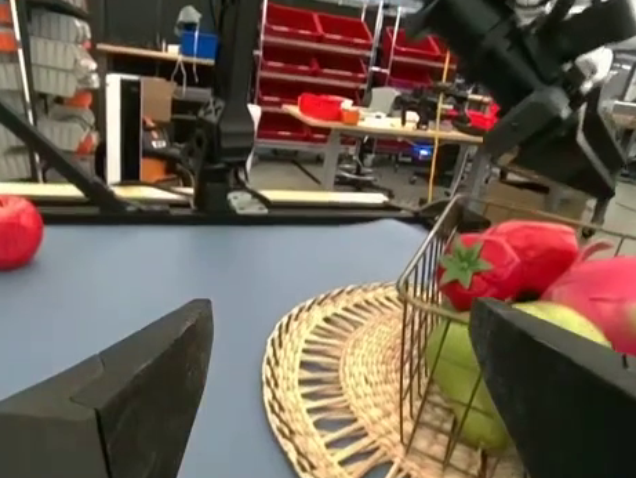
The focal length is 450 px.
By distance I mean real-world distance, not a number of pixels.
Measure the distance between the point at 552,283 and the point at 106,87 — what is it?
221.4cm

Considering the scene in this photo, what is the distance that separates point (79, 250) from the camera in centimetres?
50.7

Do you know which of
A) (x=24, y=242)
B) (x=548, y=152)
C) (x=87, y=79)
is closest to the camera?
(x=548, y=152)

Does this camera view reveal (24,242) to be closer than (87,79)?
Yes

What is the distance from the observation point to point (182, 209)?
637 mm

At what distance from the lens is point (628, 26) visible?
1.058 feet

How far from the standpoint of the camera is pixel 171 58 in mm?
3589

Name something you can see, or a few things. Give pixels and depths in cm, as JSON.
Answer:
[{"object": "basket", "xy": [450, 361], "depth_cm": 32.3}]

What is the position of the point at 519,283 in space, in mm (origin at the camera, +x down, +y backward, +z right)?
(34, -343, 151)

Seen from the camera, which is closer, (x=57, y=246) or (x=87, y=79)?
(x=57, y=246)

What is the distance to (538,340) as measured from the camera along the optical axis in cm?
8.1

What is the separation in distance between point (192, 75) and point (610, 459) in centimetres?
402.9

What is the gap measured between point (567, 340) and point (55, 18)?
268.8 centimetres

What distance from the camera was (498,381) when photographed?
95mm

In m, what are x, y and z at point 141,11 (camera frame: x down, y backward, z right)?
(-1.828, -3.510, -1.423)

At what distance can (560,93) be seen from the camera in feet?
1.094

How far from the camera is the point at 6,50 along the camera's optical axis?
196.5 cm

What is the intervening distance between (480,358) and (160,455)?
0.230 feet
